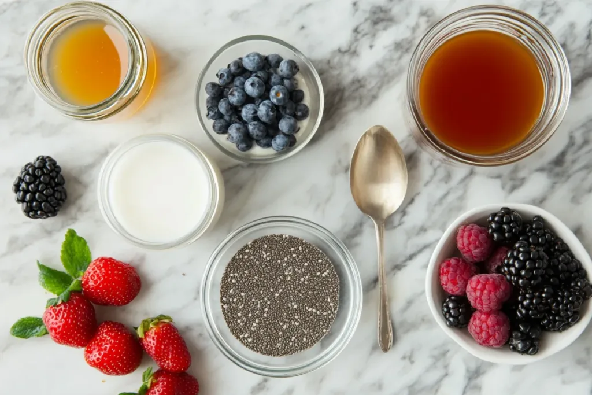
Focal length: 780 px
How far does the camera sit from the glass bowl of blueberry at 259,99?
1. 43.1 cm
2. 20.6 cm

1. 43.1 cm

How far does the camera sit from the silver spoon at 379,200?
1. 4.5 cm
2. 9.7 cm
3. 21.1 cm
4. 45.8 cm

4. 45.8 cm

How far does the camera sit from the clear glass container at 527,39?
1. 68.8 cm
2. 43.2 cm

2. 43.2 cm

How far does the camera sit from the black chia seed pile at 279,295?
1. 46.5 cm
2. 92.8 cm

1. 46.5 cm

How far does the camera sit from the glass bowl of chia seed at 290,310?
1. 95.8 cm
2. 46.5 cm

2. 46.5 cm

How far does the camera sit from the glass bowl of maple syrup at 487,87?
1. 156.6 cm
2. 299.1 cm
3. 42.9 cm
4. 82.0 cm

3. 42.9 cm

